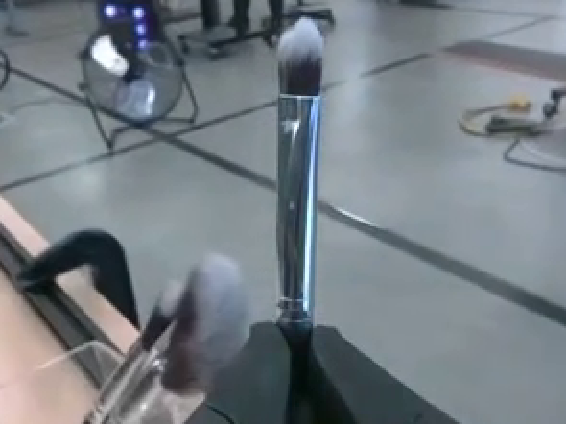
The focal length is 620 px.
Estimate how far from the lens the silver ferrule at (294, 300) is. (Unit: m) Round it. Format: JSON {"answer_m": 0.1}
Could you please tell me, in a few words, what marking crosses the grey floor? Long dark straight lines
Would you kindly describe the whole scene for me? A soft-bristled brush with a shiny metal section is held up by a dark gripper in the middle of the view. More brushes, out of focus, are at the lower left near a clear plastic container and a light-coloured surface. Behind them is a wide grey floor with a fan at the upper left and some cables and equipment at the right.
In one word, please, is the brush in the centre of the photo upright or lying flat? Upright
